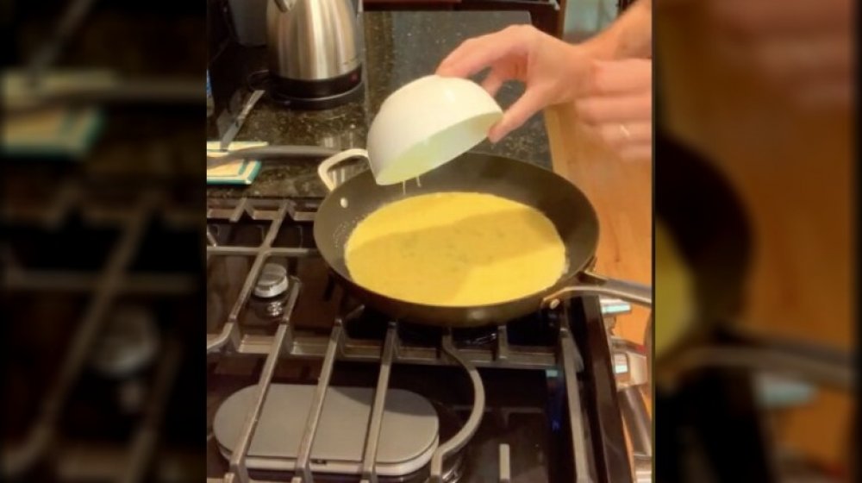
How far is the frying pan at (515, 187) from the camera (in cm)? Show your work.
Opposite edges: (336, 274), (650, 287)
Physical span ≈ 27.8 cm
Span in pixels = √((650 − 336)² + (287 − 274)²) = 314 px
Focal length ≈ 850 px
Depth = focal length × physical span ÷ span in pixels = 850 × 27.8 ÷ 314 = 75.3 cm
